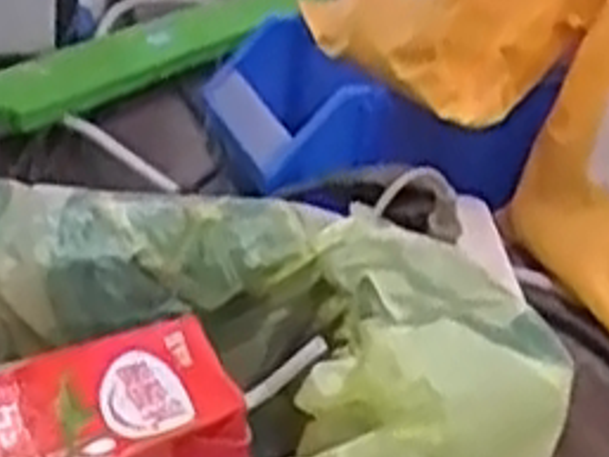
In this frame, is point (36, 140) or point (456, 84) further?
point (36, 140)

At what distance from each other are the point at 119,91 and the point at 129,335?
38.8 centimetres

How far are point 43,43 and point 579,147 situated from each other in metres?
0.326

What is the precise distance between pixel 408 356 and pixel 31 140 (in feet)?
1.530

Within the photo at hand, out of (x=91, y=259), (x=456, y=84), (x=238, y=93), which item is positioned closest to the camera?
(x=91, y=259)

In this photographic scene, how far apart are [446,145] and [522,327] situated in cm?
25.0

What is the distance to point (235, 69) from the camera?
75.5cm

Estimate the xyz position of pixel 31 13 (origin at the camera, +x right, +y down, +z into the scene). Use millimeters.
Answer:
(-148, -117, 746)

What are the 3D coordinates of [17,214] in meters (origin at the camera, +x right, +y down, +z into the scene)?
(-0.096, -0.005, 0.459)

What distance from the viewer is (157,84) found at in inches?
32.95

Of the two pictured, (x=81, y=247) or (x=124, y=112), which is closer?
(x=81, y=247)

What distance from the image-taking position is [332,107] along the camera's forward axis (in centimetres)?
68.6

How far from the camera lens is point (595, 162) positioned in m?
0.652

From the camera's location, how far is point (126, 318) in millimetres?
455

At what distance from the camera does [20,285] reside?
0.444 metres

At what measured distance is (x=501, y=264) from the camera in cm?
64.1

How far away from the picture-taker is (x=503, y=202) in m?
0.712

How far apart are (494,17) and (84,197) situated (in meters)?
0.279

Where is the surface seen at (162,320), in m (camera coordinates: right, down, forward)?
(-0.047, 0.030, 0.447)

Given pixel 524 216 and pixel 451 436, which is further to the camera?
pixel 524 216

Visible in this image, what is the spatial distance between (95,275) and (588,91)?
0.301 metres

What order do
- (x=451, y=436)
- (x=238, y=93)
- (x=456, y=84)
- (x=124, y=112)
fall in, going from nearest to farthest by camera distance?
(x=451, y=436)
(x=456, y=84)
(x=238, y=93)
(x=124, y=112)

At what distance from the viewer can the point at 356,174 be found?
0.657 meters
